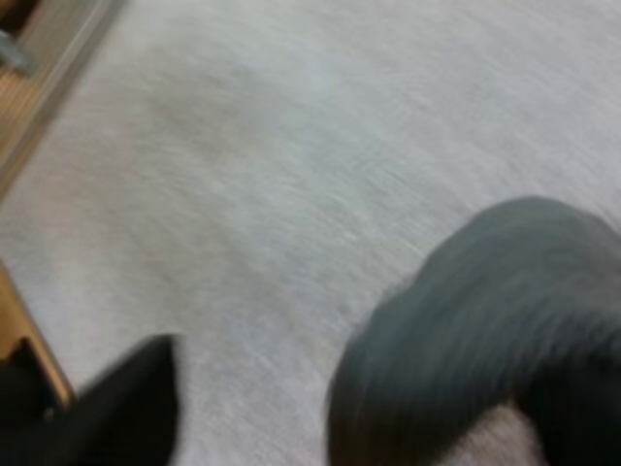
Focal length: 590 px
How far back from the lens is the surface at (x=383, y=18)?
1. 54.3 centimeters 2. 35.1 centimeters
2.
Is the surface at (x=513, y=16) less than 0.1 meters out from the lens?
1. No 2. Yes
1.
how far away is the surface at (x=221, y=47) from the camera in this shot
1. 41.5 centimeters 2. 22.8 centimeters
1.
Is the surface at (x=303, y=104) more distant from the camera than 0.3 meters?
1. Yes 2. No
1.
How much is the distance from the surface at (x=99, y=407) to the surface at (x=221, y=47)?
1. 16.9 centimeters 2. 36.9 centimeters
2.
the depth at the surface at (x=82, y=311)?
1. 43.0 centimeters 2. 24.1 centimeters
1.
